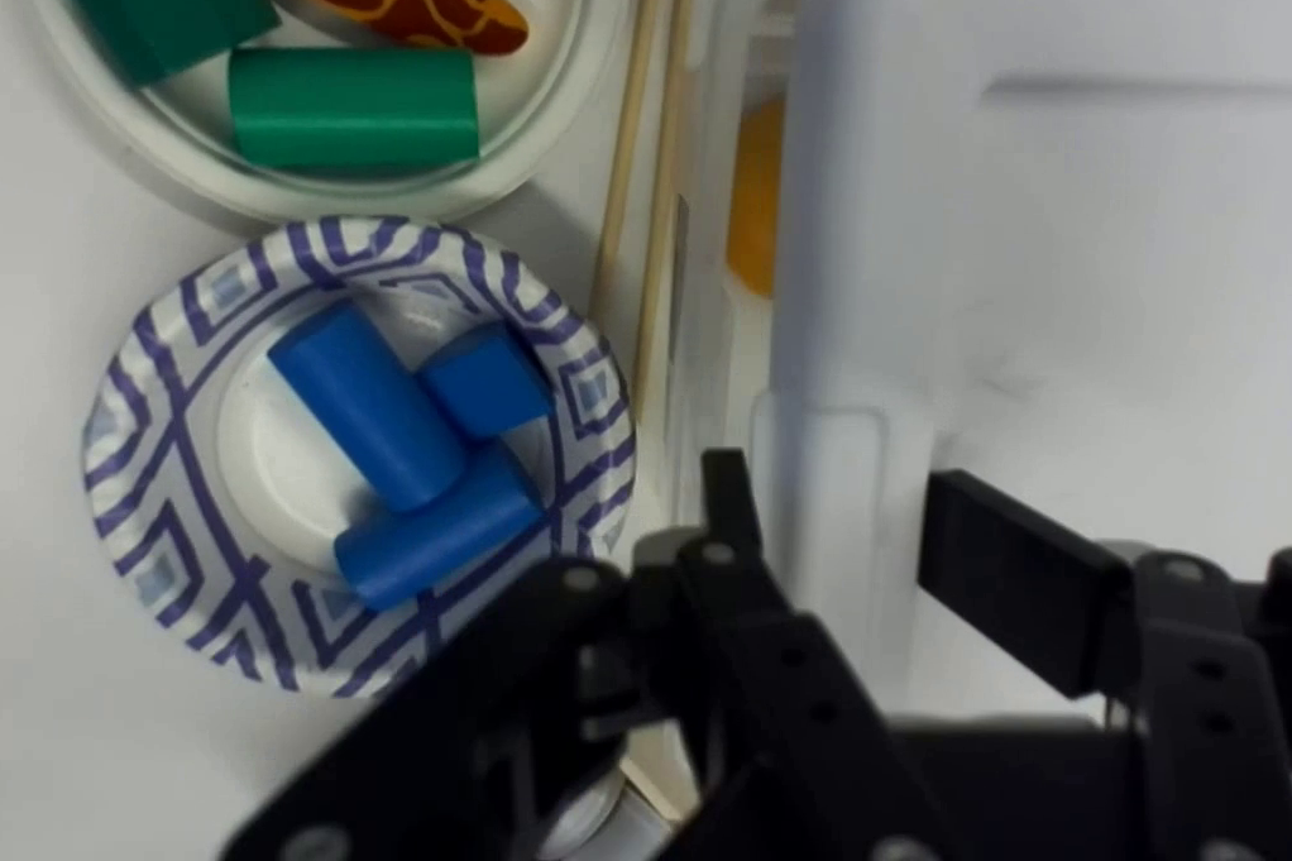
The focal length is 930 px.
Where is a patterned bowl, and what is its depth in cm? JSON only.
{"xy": [224, 486], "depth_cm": 28.2}
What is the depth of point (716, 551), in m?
0.126
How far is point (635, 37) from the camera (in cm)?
27.1
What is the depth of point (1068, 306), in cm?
16.8
